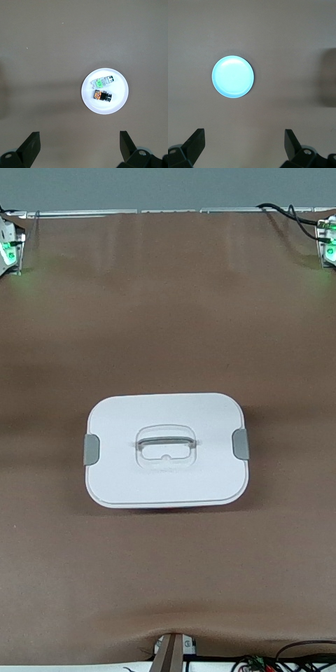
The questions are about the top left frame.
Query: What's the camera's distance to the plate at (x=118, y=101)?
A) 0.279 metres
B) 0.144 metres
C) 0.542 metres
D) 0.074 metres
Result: C
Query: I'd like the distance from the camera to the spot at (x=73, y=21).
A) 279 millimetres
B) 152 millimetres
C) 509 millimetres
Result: C
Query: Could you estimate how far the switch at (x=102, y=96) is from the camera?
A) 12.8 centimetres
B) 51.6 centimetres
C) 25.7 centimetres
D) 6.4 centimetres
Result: B
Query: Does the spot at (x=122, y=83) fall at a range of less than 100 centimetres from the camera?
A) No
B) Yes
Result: B
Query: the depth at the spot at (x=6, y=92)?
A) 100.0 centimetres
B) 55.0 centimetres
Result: B
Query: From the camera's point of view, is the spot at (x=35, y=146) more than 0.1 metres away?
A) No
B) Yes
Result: B
